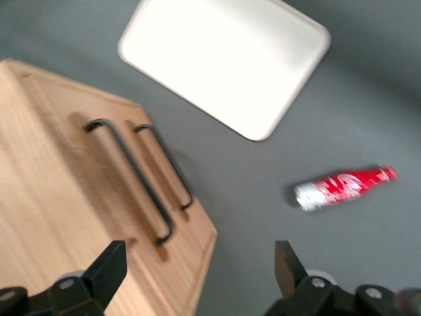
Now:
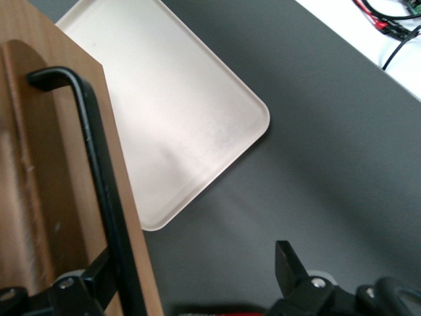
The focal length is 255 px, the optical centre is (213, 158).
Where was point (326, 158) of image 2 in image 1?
[378, 59]
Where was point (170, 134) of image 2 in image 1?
[257, 70]
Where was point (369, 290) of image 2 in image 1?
on the gripper
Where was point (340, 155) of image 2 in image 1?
[388, 53]
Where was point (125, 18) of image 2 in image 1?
out of view
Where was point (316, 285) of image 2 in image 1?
on the gripper
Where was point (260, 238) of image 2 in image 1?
[340, 128]
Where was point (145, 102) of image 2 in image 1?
[231, 50]
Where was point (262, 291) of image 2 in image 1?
[348, 164]
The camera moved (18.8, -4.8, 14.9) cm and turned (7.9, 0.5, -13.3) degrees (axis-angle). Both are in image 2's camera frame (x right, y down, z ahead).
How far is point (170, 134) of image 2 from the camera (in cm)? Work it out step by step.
Match in image 1: (257, 70)
Lens distortion: small
Corrected for the turn = (257, 70) rotated by (-7.9, -0.5, 13.3) degrees = (268, 119)
Disparity in x = 268 - 170 = 98 px
Pixels from centre = 268 - 213 = 55 px
Depth = (focal length * move right - pixels from centre * move ahead) / disparity = (255 * 18.8 - 55 * 14.9) / 98 = (4794 - 819.5) / 98 = 3974.5 / 98 = 40.6 cm
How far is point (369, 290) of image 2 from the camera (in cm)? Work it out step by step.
Match in image 1: it moves with the camera, so can't triangulate
Depth ~ 9.0 cm
